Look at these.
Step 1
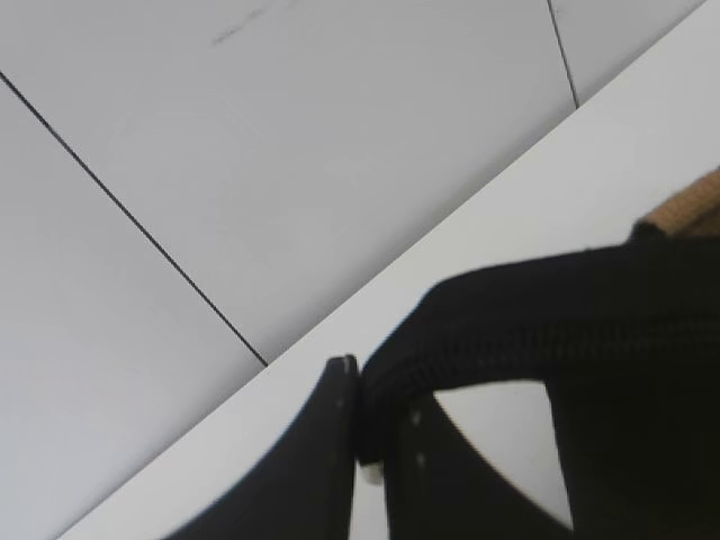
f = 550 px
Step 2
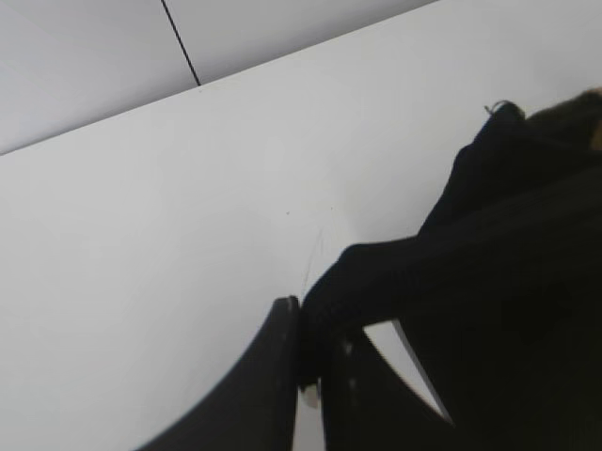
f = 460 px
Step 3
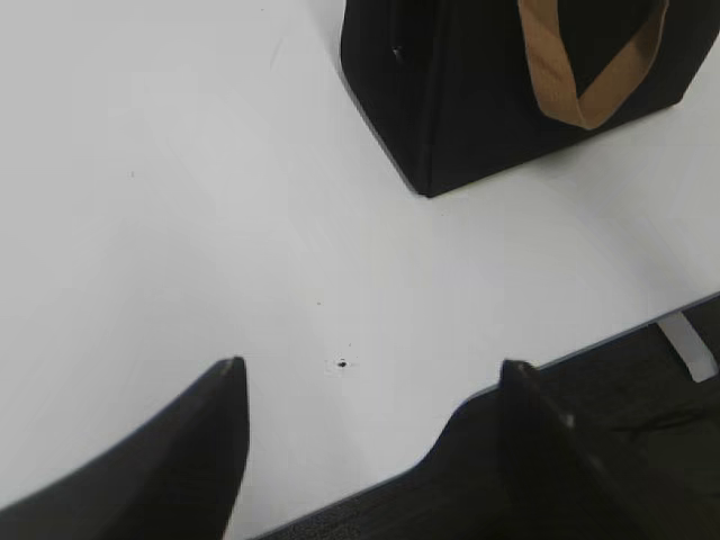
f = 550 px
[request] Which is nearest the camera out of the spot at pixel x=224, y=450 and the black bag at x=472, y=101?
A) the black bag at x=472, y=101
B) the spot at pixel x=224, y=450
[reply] B
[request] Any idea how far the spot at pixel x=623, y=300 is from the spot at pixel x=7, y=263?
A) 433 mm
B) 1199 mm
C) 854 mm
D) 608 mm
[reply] A
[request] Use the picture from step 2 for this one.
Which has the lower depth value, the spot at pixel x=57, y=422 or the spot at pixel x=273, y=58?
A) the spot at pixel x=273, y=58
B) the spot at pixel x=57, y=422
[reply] B
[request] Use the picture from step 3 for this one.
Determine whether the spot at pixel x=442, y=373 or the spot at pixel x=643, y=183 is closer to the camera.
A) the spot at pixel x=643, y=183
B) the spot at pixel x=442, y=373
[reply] B
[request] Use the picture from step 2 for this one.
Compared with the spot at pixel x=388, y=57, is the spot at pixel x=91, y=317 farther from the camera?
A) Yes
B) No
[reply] B
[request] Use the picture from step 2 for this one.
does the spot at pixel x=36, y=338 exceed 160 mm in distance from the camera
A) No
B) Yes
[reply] B
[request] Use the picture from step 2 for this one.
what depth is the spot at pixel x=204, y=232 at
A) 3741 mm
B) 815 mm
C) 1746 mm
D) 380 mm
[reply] D
